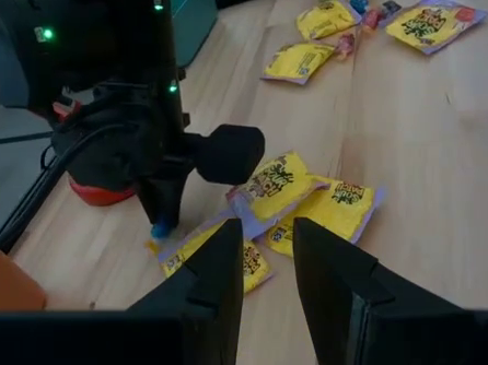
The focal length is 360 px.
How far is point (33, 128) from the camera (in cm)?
283.7
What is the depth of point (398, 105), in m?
0.332
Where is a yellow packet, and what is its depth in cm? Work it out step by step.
Location: (332, 16)
Opposite edges: (298, 28), (353, 8)
Apparent span = √((353 - 298)² + (28 - 8)²) = 59 px
Real span ≈ 7.6 cm
Distance from the camera = focal length · real span / apparent span = 360 · 7.6 / 59 = 46.4 cm
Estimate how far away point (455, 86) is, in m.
0.319
